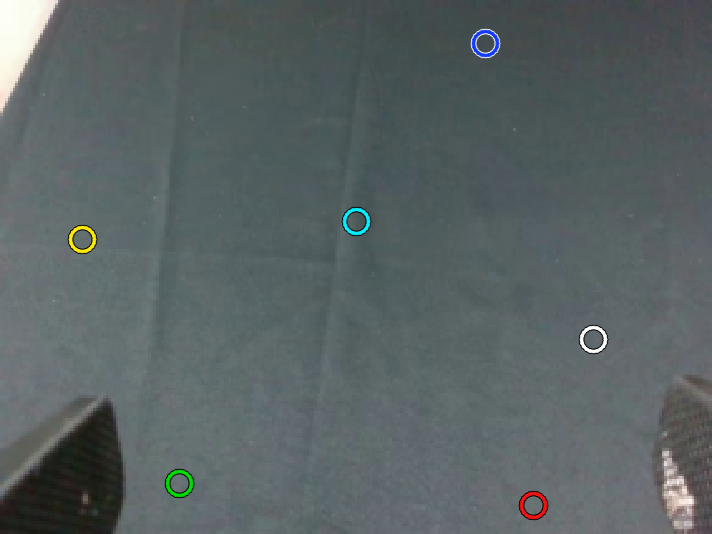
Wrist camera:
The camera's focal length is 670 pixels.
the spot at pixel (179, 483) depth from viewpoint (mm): 340
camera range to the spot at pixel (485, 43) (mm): 514
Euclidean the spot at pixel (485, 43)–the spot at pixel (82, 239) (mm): 320
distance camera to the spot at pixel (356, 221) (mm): 426
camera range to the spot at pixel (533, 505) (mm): 345
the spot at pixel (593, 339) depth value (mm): 393
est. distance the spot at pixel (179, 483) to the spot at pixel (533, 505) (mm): 178
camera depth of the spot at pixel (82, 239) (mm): 407
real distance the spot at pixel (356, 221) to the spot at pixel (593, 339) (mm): 157
